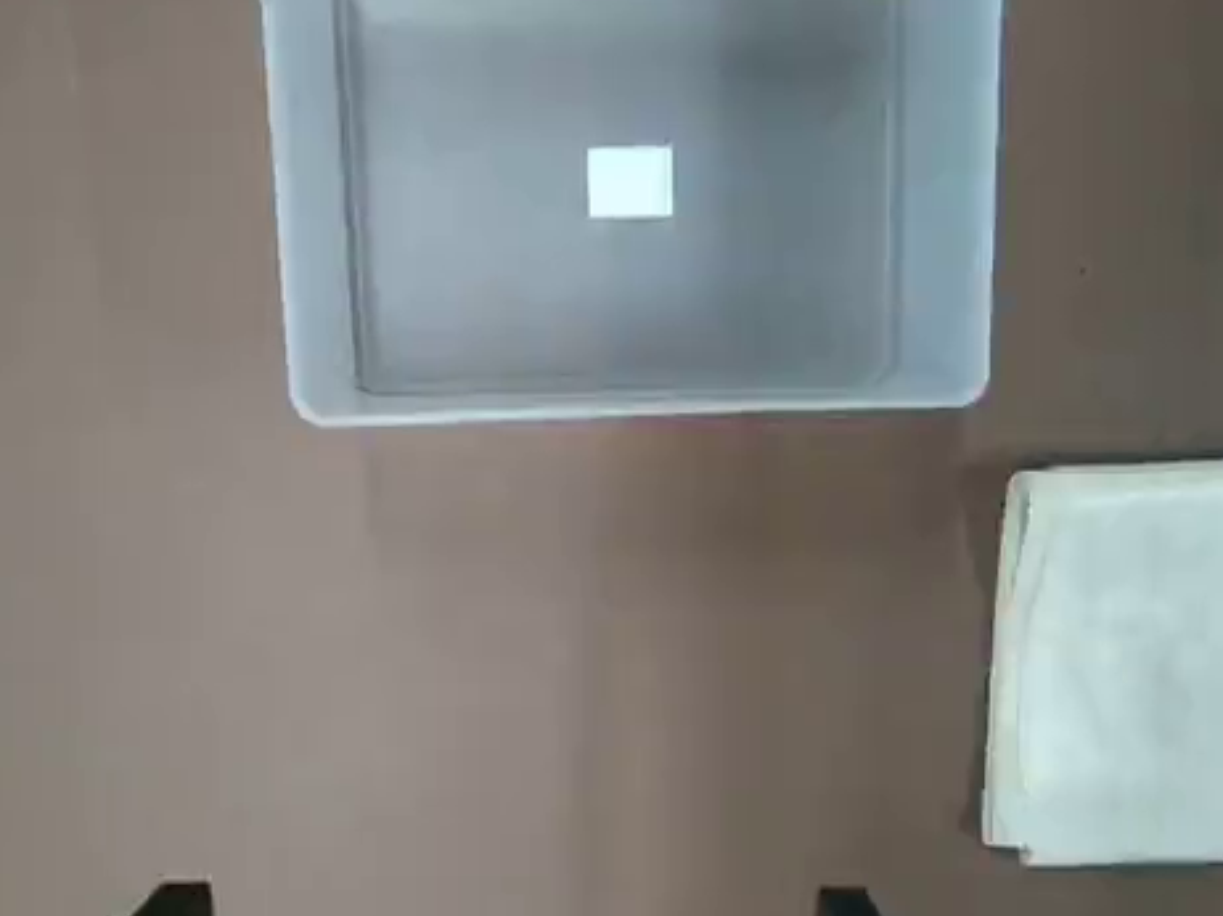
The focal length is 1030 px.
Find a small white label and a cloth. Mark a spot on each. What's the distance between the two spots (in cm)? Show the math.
Small white label: at (628, 173), depth ≈ 55.4 cm
Cloth: at (1203, 673), depth ≈ 59.0 cm
Offset across the image ≈ 43.3 cm
Depth offset = 59.0 − 55.4 = 3.6 cm
Distance = √(offset across the image² + depth offset²) = √(43.3² + 3.6²) = 43.4 cm
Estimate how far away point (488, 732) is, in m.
0.61
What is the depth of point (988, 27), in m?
0.46
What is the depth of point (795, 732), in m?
0.61
